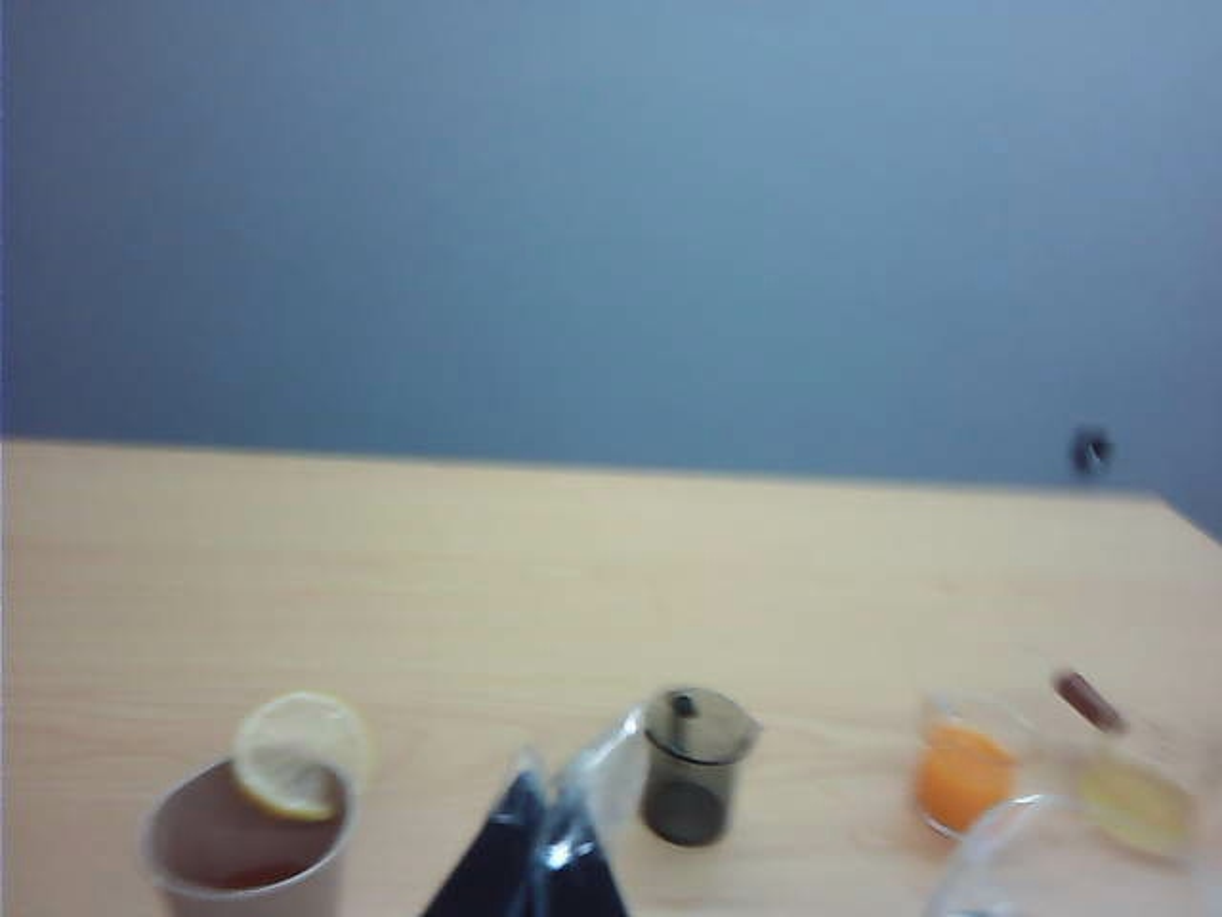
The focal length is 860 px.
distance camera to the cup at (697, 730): 18 inches
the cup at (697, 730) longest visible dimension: 3 inches
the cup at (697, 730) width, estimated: 2 inches
